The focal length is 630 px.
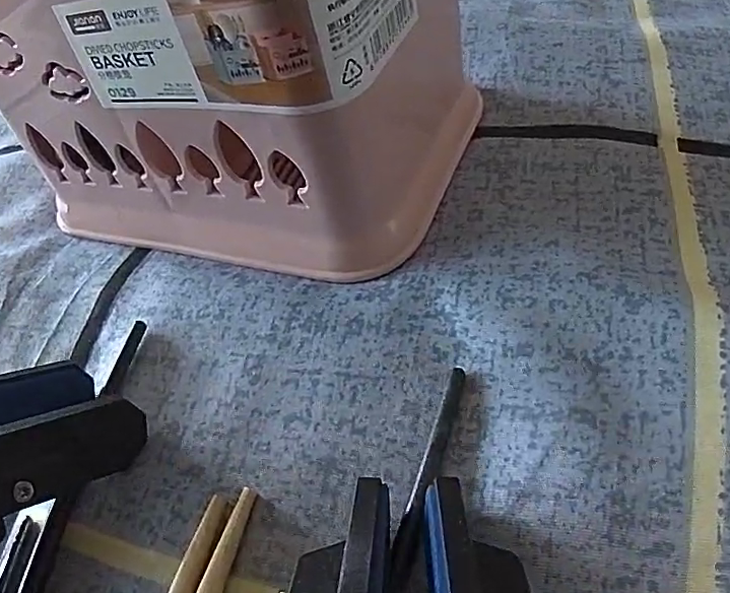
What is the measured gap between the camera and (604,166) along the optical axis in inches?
6.86

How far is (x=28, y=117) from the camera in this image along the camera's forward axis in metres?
0.17

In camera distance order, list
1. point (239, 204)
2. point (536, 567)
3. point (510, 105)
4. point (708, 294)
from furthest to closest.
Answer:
1. point (510, 105)
2. point (239, 204)
3. point (708, 294)
4. point (536, 567)

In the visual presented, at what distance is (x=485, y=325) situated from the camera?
14.7 cm

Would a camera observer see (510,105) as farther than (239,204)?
Yes

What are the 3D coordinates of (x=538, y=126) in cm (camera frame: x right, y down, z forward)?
(5.5, -5.6, 19.2)

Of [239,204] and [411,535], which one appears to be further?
[239,204]

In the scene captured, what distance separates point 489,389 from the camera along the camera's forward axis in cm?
13.6

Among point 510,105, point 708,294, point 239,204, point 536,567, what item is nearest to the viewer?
point 536,567

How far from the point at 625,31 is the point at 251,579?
0.23 metres

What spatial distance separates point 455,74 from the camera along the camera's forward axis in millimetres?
185

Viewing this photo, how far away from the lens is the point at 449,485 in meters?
0.11

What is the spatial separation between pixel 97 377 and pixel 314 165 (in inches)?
3.29

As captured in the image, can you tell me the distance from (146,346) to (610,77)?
0.18 metres

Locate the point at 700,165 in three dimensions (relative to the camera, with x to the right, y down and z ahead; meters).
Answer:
(0.101, -0.042, 0.168)

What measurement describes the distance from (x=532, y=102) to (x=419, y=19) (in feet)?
0.22

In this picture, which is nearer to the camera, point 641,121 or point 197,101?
point 197,101

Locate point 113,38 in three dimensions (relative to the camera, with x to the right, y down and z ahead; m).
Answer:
(-0.060, -0.062, 0.131)

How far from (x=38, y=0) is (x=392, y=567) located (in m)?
0.15

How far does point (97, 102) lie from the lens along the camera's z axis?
154 mm

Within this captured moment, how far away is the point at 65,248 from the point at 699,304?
0.659 ft

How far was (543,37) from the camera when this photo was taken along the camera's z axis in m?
0.23

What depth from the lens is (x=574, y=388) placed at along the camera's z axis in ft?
0.43
